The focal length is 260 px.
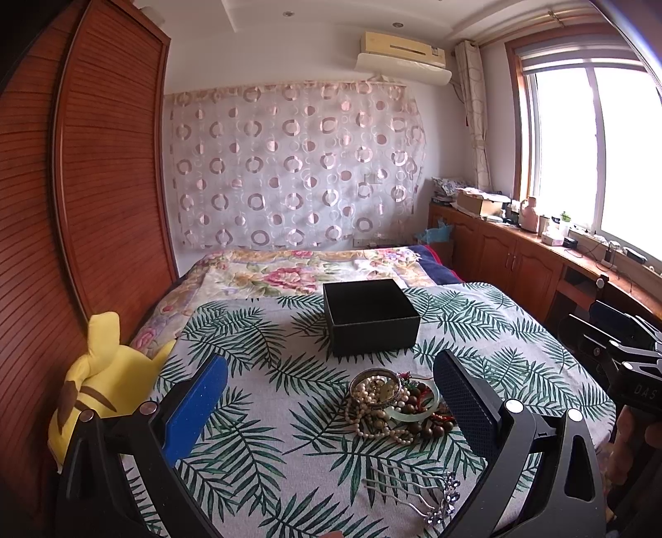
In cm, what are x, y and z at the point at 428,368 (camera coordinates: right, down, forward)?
(13.8, 12.3, 32.6)

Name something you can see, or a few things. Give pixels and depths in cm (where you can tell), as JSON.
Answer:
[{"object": "yellow plush toy", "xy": [103, 385]}, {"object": "purple flower", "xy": [418, 492], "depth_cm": 17.0}, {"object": "wooden wardrobe", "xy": [83, 206]}, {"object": "floral quilt", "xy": [298, 272], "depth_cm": 135.3}]

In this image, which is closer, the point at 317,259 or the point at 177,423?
the point at 177,423

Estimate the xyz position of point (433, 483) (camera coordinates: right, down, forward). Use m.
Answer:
(0.101, 0.198, 0.177)

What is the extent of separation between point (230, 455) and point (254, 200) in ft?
6.93

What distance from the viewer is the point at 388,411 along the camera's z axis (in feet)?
0.83

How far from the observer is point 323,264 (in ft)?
4.74

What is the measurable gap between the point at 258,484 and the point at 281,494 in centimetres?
2.4

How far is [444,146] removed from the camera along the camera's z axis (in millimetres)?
2054

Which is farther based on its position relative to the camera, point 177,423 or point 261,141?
point 261,141

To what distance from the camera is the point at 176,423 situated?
0.201 ft

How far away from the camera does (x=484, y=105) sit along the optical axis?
156.1 centimetres

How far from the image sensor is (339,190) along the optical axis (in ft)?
6.99

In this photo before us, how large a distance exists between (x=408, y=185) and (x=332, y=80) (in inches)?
47.07

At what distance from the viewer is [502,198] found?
1.59m

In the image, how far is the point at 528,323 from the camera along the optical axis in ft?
1.28

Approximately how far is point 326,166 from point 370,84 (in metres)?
0.91

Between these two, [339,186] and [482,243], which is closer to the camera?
[482,243]
